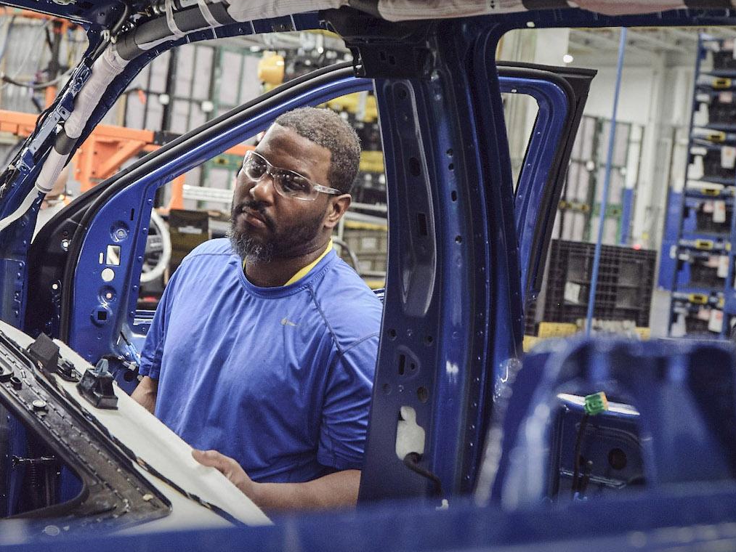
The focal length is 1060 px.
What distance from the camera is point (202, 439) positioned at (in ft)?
9.67

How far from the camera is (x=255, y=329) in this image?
2996mm

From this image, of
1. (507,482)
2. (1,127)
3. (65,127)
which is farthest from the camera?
(1,127)

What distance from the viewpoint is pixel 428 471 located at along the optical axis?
2635 mm

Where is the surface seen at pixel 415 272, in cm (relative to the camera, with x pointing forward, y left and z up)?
(273, -12, 1)

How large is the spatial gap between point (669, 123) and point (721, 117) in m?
11.3

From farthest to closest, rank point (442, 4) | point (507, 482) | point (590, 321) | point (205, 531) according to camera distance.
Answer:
point (590, 321) → point (442, 4) → point (507, 482) → point (205, 531)

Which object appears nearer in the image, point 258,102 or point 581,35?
point 258,102

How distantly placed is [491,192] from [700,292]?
998cm

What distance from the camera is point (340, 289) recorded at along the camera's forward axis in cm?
309

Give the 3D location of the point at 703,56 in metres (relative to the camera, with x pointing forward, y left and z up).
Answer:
(12.19, -3.77, 2.49)

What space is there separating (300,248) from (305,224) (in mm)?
77

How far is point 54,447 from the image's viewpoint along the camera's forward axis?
70.5 inches

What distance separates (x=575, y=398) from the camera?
2630mm

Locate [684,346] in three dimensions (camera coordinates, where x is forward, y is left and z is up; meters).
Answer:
(1.32, -0.38, -0.08)

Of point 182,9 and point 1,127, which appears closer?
point 182,9

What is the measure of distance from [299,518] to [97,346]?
126 inches

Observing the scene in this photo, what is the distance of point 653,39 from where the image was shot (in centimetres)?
2363

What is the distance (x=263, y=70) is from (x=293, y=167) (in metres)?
7.21

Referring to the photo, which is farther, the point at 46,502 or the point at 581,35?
the point at 581,35

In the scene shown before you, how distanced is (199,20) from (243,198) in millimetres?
535

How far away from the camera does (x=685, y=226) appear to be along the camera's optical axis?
40.5 ft

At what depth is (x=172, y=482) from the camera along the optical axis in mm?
1728
